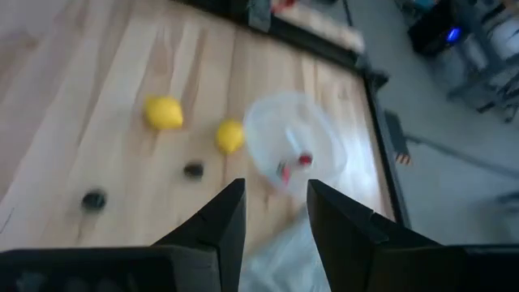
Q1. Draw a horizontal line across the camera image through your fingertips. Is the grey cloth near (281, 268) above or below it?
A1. below

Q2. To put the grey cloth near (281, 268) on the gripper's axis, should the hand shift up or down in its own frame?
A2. down

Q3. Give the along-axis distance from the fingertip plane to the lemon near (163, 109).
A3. 25.2 centimeters

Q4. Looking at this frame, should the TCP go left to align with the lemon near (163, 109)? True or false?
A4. true

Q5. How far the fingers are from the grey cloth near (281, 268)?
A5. 26.9 centimeters

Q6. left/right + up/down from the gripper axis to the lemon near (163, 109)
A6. left: 13.8 centimeters, down: 2.3 centimeters

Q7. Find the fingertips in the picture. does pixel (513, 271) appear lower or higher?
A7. lower

